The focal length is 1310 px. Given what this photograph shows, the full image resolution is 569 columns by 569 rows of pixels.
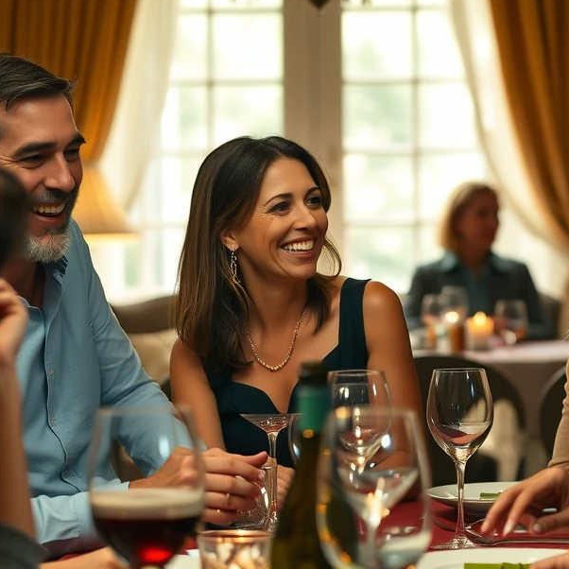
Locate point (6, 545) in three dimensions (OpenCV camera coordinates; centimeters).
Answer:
(-24, 23, 116)

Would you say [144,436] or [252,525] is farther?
[252,525]

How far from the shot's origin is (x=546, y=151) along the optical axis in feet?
22.2

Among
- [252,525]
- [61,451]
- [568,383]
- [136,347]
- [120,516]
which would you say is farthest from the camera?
[136,347]

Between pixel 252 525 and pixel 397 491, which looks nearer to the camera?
pixel 397 491

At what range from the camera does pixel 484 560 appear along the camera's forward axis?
5.48 ft

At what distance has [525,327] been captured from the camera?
5907 mm

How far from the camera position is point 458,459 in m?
1.92

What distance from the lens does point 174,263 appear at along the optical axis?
715 centimetres

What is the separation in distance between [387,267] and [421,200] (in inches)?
15.9

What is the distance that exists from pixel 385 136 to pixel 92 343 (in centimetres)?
468

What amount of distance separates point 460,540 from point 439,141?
5329mm

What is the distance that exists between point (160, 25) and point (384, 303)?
14.3 feet

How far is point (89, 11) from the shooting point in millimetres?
6810

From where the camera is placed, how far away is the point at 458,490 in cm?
191

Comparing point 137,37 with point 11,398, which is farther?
point 137,37

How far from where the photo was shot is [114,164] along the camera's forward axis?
694 centimetres

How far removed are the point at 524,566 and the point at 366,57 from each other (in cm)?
560

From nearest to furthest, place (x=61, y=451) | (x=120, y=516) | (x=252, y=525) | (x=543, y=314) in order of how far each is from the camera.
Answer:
1. (x=120, y=516)
2. (x=252, y=525)
3. (x=61, y=451)
4. (x=543, y=314)

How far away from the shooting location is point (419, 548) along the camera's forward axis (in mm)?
1116

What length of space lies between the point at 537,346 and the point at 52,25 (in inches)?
121

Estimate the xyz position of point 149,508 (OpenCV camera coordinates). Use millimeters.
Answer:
(-113, 187, 1101)

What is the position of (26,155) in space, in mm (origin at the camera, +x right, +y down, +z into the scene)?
(-478, -240, 2446)
